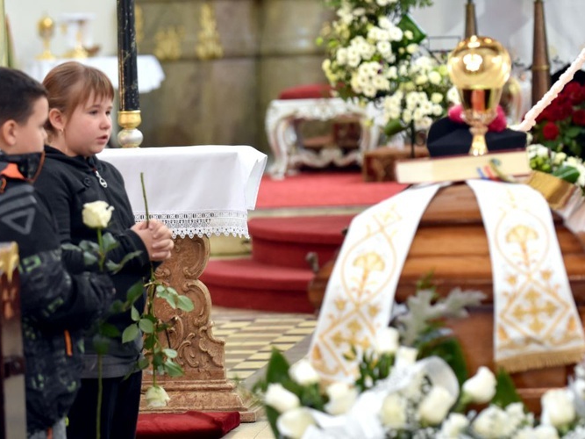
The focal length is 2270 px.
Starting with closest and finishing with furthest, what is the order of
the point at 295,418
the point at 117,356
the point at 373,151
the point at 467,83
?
the point at 295,418
the point at 467,83
the point at 117,356
the point at 373,151

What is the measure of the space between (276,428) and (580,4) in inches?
458

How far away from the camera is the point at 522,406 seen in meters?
3.92

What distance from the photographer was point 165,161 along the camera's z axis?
319 inches

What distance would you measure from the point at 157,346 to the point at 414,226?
6.89 ft

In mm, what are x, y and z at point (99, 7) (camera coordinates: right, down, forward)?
(-2124, -2332, 25003)

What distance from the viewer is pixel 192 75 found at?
23593 millimetres

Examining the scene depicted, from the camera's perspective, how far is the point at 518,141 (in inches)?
202

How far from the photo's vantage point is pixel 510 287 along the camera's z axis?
426cm

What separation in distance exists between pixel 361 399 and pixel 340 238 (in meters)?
9.99

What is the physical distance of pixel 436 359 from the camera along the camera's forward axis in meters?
4.00

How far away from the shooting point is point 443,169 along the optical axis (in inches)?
185

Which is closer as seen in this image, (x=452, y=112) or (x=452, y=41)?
(x=452, y=112)

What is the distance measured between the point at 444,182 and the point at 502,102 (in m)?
12.6

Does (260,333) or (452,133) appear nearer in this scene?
(452,133)

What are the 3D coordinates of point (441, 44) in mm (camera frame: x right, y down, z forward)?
(1042, -1222, 15871)

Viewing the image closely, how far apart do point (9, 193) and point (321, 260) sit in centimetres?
961

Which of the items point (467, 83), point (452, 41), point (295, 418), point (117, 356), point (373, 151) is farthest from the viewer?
point (373, 151)

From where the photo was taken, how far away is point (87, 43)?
22.9 m

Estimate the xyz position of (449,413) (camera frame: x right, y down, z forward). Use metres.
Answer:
(0.28, 0.34, 4.01)

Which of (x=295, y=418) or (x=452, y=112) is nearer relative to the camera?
(x=295, y=418)

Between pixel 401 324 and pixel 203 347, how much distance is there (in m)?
4.43

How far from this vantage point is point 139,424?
816cm
